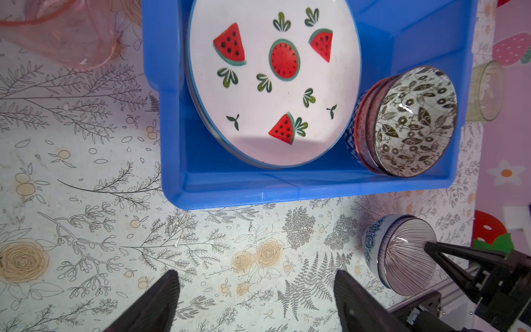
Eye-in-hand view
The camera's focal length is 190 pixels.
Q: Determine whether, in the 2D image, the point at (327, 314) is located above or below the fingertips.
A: below
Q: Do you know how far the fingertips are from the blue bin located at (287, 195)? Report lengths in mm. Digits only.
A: 80
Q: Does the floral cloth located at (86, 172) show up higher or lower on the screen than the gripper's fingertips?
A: higher
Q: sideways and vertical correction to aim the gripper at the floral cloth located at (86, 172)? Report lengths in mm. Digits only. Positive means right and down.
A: -172, -5
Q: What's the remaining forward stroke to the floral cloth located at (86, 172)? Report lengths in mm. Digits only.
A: 110
